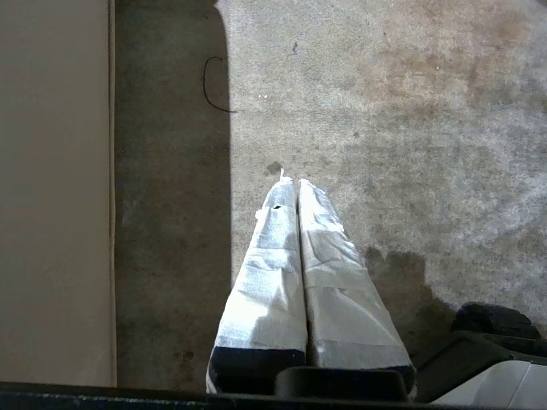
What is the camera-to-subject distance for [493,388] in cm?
34.2

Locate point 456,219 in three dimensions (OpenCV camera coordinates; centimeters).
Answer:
(28.8, 2.4, 59.2)

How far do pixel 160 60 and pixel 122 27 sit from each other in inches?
3.18

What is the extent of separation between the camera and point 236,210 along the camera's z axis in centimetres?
58.4

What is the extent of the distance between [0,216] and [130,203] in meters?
0.362

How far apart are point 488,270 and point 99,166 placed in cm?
58.3

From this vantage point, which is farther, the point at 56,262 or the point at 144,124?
the point at 144,124

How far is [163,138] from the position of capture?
0.580 m

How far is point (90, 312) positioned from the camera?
0.358 m

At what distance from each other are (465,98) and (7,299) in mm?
640

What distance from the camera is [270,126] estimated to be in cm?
58.5

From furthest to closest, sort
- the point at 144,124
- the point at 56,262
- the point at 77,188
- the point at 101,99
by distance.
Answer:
the point at 144,124 > the point at 101,99 > the point at 77,188 > the point at 56,262

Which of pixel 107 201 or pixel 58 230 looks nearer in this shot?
pixel 58 230

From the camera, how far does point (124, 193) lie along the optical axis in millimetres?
576

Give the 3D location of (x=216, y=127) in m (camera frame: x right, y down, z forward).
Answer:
(-0.091, -0.122, 0.583)

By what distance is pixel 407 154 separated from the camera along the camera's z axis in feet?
1.935

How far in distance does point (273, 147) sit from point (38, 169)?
37.1cm

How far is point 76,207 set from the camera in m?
0.324

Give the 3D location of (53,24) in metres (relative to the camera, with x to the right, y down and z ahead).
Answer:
(-0.175, -0.143, 0.286)

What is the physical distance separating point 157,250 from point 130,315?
114 millimetres

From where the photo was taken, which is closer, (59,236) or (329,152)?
(59,236)

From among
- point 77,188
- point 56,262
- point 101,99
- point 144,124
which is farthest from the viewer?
point 144,124

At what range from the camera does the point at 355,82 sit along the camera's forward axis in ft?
1.930
